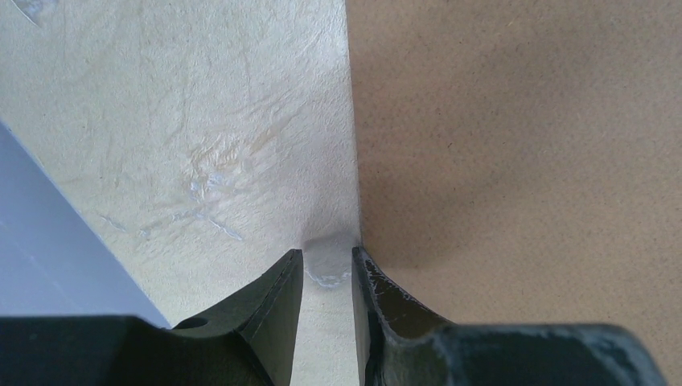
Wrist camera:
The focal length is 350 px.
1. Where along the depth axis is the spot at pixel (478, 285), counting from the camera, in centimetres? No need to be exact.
About 14 cm.
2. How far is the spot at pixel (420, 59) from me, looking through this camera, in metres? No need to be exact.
0.11 m.
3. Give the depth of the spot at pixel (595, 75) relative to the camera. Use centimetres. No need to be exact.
Estimated at 10 cm.
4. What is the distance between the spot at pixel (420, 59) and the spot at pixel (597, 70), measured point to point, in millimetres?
Roughly 52 mm.
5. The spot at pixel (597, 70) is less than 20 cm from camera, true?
Yes
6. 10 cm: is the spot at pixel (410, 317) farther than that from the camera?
No
